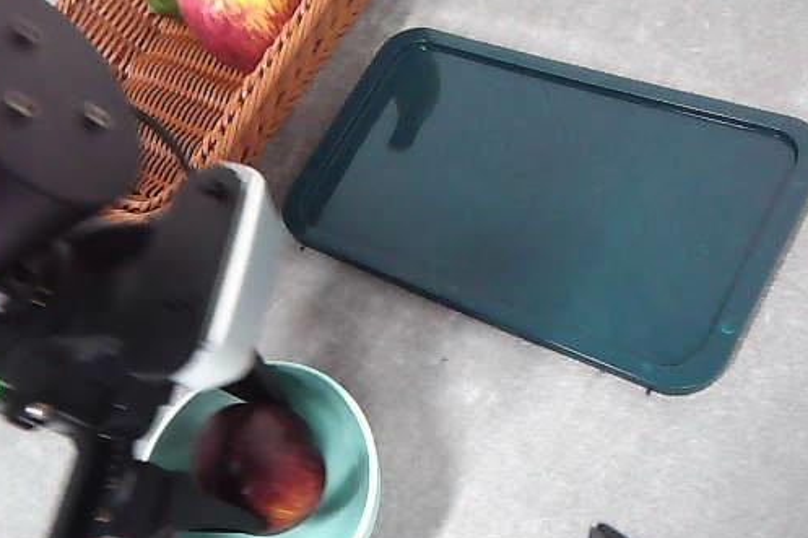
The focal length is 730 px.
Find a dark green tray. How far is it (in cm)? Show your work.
Location: (603, 215)
Opposite edges: (346, 103), (771, 272)
Apparent size = sqrt((771 - 346)**2 + (272 - 103)**2) = 457 px
True size ~ 26.8 cm
Depth = focal length * true size / apparent size = 730 * 26.8 / 457 = 42.8 cm
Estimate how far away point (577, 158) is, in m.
0.41
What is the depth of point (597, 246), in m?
0.39
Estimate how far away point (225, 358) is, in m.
0.22
